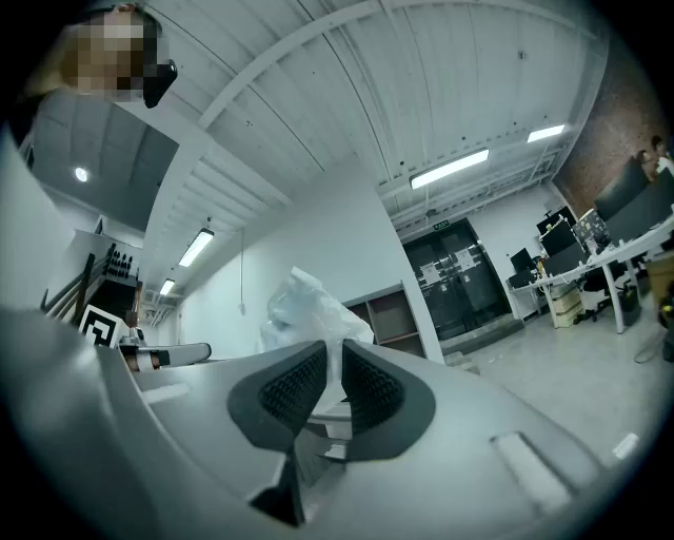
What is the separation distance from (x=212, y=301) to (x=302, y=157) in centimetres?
256.0

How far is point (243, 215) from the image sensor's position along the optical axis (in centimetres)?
211.1

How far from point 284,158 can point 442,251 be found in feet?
11.04

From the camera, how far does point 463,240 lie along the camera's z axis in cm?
289.0

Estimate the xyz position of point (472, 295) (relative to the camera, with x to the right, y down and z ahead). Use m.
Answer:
(2.710, 0.545, 2.627)

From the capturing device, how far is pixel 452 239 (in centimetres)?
301.7

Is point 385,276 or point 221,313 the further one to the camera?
point 221,313

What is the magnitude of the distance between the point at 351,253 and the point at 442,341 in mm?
2873

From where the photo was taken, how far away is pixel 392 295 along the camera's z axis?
3.413 feet

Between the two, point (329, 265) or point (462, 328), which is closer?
point (329, 265)

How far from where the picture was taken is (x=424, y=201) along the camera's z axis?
7.762ft

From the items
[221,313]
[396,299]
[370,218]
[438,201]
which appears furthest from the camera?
[438,201]

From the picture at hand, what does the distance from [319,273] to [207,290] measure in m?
2.40

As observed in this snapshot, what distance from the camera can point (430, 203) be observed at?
8.103ft

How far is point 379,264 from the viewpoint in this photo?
120.5cm

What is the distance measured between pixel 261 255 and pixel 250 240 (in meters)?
0.44

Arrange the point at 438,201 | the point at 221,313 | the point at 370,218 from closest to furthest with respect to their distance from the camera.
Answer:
the point at 370,218 < the point at 221,313 < the point at 438,201

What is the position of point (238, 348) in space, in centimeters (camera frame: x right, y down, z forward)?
(-123.7, 99.3, 167.1)

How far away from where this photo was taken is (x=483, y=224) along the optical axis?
2621 millimetres

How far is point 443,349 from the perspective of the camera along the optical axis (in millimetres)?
2628

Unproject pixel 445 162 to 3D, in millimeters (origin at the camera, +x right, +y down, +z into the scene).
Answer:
(1213, -1189, 1387)

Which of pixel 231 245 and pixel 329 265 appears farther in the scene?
pixel 231 245

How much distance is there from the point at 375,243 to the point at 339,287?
1.531ft
